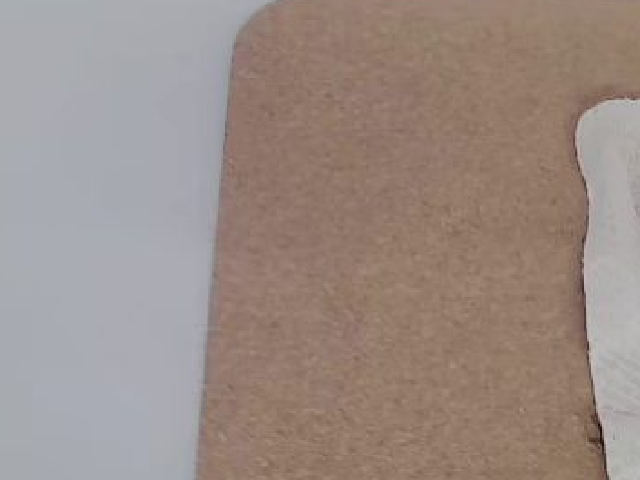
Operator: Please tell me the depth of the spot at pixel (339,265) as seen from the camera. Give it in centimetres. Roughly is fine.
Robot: about 32 cm
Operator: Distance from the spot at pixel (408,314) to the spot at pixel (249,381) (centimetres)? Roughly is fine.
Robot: about 5 cm
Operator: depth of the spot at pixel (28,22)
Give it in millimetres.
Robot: about 390 mm
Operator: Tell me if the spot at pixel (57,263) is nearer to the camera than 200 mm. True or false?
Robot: false
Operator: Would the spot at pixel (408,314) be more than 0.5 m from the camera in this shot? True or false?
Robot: false
